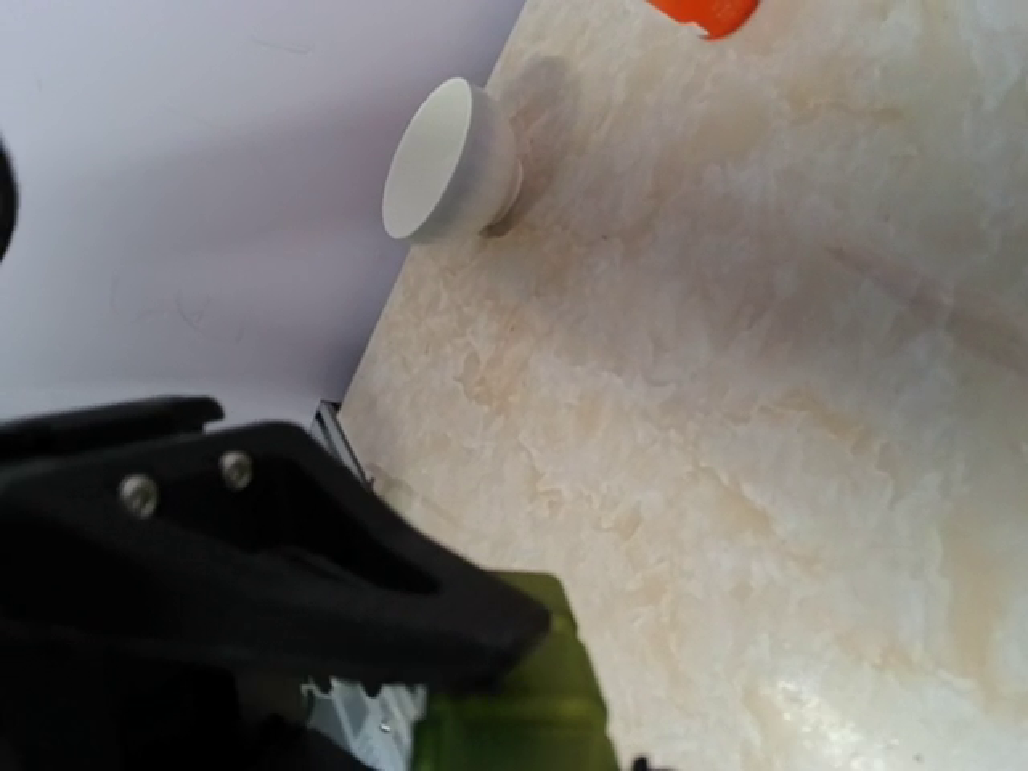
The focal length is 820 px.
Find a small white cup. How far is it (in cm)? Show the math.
Location: (455, 172)
Edge pixels: (421, 242), (492, 100)
Size in pixels = sqrt((492 - 421)^2 + (242 - 100)^2) = 159 px
True size: about 10.5 cm
Depth = focal length * true size / size in pixels = 820 * 10.5 / 159 = 54.2 cm
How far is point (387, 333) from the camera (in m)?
0.690
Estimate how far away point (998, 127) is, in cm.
27.2
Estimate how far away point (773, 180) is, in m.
0.365
